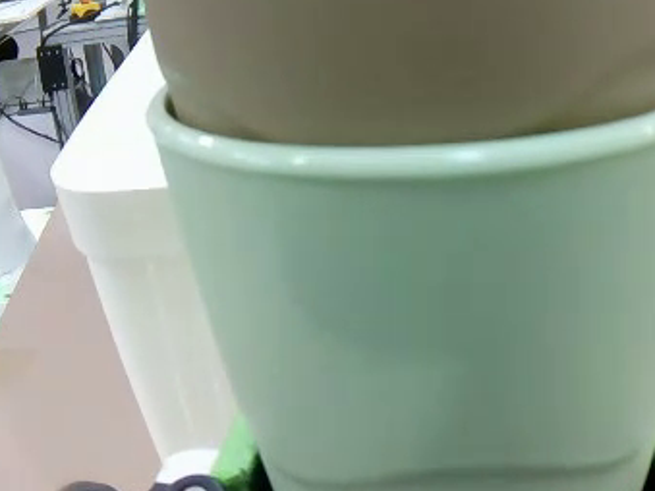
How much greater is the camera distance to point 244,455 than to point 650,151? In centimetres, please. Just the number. 5.3
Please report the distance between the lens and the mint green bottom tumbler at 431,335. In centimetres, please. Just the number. 7.1
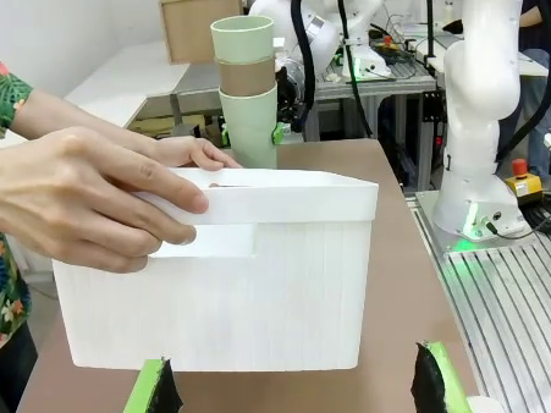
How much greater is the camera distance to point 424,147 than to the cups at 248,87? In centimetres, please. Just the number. 151.1
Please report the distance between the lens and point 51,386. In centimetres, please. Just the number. 52.3
